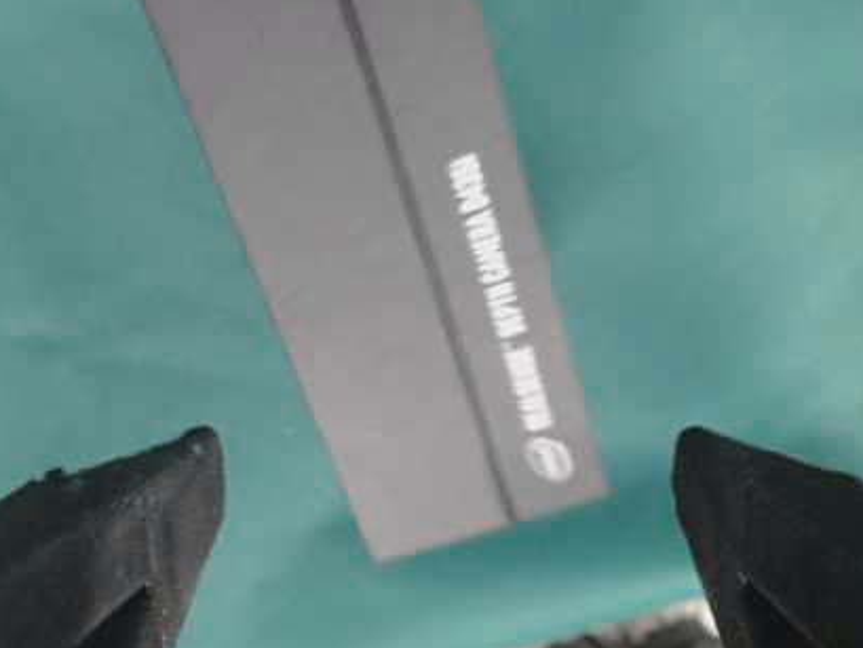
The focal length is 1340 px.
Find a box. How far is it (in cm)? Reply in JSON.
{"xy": [366, 207], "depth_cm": 23.0}
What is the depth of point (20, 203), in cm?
31.3
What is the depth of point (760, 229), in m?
0.343
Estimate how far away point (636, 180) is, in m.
0.331
